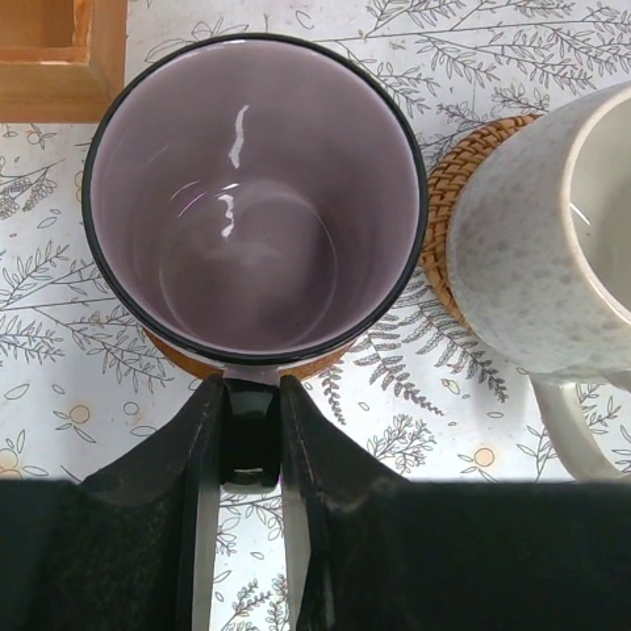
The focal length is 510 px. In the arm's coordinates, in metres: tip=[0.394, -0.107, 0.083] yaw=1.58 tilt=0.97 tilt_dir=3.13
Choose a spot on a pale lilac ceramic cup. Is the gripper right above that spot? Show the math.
Pale lilac ceramic cup: pixel (254, 197)
Going straight down, the gripper lands at: (250, 386)
Gap right in the image ≈ 0.002 m
Gap up in the image ≈ 0.065 m
Image right, in the arm's axes = (cos(yaw), sin(yaw)) = (cos(1.58), sin(1.58)) = (-0.009, 1.000)
Image up, in the arm's axes = (-sin(yaw), cos(yaw)) = (-1.000, -0.009)
Move = gap right × image right + gap up × image up = 0.002 × (-0.009, 1.000) + 0.065 × (-1.000, -0.009) = (-0.065, 0.001) m
New position = tip + move = (0.394, -0.107) + (-0.065, 0.001) = (0.329, -0.106) m
Distance to move = √((-0.065)² + 0.001²) = 0.065 m
Lined up (within 0.02 m)? 0.065 ≥ 0.02, so no
